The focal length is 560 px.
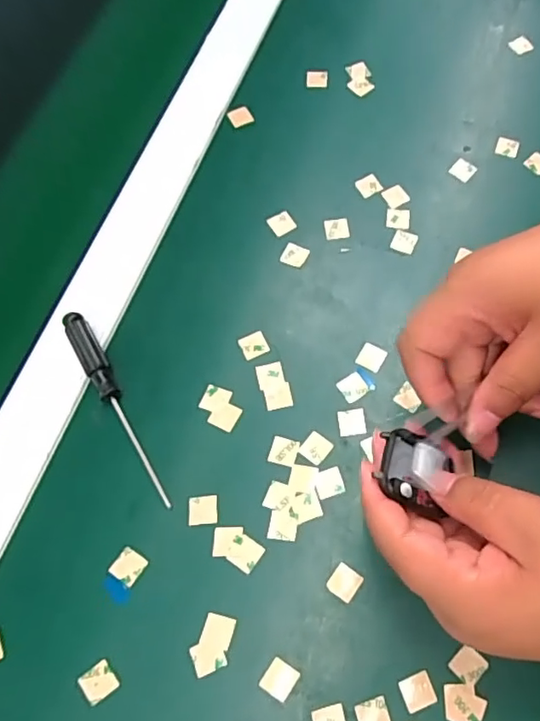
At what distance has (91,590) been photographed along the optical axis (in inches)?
12.47

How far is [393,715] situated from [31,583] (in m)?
0.20

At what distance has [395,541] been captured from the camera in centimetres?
23.6

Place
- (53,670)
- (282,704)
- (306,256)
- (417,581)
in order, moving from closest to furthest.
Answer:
(417,581) → (282,704) → (53,670) → (306,256)

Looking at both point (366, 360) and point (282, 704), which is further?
point (366, 360)

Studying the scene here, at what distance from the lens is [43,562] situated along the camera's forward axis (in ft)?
1.07

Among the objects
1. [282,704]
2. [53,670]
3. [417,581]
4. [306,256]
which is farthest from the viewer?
[306,256]

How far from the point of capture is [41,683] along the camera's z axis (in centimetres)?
30.4

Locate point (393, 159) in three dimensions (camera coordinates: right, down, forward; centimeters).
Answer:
(9.4, -14.2, 40.1)

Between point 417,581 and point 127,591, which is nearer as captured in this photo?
point 417,581

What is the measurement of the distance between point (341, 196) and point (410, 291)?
0.09 meters

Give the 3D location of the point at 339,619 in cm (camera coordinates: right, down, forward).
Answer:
(3.9, 13.6, 28.5)

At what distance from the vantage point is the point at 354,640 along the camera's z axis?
27.9cm

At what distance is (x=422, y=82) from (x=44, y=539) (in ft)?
1.33

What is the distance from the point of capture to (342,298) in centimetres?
36.3

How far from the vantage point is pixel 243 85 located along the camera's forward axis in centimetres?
44.4

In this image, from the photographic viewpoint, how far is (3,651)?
0.31 m

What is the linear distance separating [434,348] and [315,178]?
195 mm

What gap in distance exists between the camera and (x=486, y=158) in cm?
38.9

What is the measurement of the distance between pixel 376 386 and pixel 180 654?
0.585ft

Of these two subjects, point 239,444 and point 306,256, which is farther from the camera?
point 306,256

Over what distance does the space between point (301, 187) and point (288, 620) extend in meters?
0.28

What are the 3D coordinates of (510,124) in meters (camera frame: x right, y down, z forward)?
(0.183, -0.175, 0.399)
